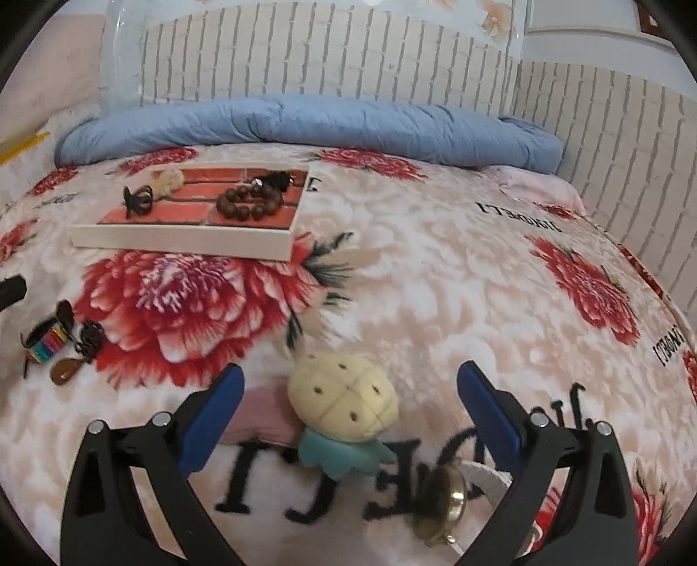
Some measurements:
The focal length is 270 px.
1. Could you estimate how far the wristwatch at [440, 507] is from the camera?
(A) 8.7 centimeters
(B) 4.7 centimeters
A
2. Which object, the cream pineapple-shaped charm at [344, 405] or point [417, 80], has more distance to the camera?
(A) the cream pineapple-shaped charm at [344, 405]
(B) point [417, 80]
B
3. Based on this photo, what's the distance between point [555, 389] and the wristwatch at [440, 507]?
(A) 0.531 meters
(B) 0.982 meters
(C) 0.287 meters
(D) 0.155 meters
D
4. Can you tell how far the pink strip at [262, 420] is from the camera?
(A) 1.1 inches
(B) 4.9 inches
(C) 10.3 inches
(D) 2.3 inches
B
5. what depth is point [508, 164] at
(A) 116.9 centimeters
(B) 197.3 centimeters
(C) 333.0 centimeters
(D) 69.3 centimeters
D
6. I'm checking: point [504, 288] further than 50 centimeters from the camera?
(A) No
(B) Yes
A
